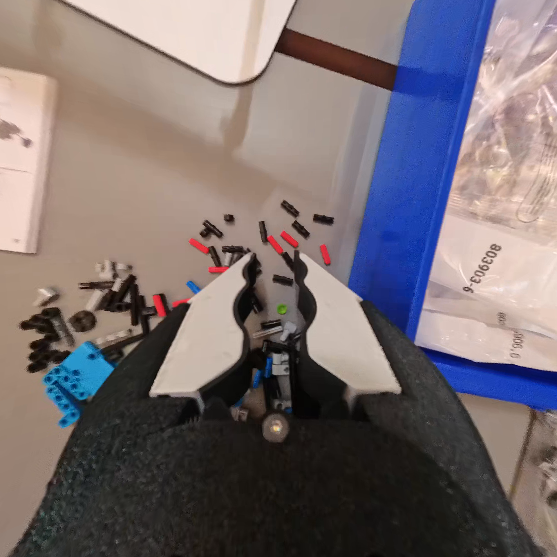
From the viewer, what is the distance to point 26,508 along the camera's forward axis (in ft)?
0.57

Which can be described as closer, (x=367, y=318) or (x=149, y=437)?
(x=149, y=437)

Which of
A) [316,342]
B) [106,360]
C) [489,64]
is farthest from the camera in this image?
[106,360]

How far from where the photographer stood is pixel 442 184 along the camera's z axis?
9.1cm

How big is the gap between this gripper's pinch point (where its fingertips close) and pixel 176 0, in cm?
20.2

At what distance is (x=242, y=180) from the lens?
0.600 ft

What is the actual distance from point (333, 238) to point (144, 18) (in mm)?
212

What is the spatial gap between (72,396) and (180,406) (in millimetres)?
178

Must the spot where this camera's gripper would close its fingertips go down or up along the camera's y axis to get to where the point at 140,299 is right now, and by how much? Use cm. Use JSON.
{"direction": "down", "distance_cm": 3.1}

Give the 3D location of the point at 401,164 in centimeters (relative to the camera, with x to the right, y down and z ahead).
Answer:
(7.2, -6.7, 13.7)

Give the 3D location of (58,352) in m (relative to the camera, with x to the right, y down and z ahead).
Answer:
(-0.160, 0.054, 0.169)

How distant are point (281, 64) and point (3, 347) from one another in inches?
11.69

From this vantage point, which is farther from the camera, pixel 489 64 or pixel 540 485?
pixel 540 485

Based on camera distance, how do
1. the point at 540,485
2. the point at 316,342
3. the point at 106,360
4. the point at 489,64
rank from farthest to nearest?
1. the point at 540,485
2. the point at 106,360
3. the point at 489,64
4. the point at 316,342

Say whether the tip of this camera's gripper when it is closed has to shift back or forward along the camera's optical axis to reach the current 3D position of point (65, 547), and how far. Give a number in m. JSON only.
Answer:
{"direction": "back", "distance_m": 0.115}

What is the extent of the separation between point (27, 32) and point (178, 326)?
25.2 centimetres

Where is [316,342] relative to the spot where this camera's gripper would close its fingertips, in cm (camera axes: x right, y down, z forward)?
(1.3, 3.6, -7.6)

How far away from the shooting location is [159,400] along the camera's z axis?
6.1 centimetres

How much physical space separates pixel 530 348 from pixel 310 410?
14.8 cm

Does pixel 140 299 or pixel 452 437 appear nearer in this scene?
pixel 452 437

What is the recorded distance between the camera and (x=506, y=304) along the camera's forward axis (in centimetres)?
12.5

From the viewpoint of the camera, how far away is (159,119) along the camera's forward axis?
0.577 ft

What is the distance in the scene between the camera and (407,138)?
0.449ft

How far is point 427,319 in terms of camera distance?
0.515ft

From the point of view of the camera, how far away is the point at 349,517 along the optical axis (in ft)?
0.13

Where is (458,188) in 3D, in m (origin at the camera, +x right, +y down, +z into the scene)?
(0.100, -0.050, 0.129)
